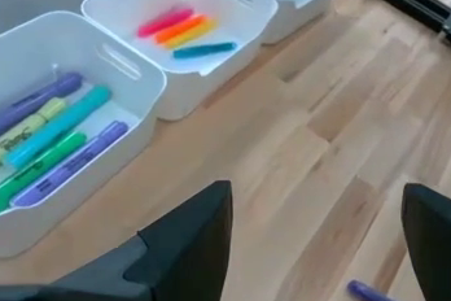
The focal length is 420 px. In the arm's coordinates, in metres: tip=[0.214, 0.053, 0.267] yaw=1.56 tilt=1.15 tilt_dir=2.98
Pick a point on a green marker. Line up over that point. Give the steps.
Green marker: pixel (12, 187)
Where the gripper would land: below the picture
Gap right in the picture ~ -0.166 m
Gap up in the picture ~ 0.144 m
Picture right, in the arm's axes = (cos(yaw), sin(yaw)) = (cos(1.56), sin(1.56)) = (0.011, 1.000)
Picture up, in the arm's axes = (-sin(yaw), cos(yaw)) = (-1.000, 0.011)
Move = gap right * picture right + gap up * picture up = -0.166 * (0.011, 1.000) + 0.144 * (-1.000, 0.011) = (-0.146, -0.164) m
Goal = tip + move = (0.214, 0.053) + (-0.146, -0.164) = (0.068, -0.111) m
Length of the move = sqrt((-0.146)**2 + (-0.164)**2) = 0.220 m
Already lined up (within 0.02 m)? 0.220 >= 0.02, so no
